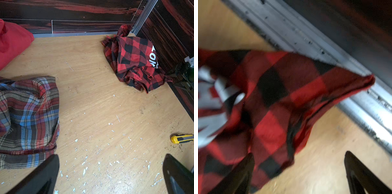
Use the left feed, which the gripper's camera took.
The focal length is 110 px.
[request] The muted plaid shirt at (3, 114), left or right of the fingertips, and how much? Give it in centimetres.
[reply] Left 18.5 cm.
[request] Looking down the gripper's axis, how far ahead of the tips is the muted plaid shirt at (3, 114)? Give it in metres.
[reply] Roughly 0.102 m.
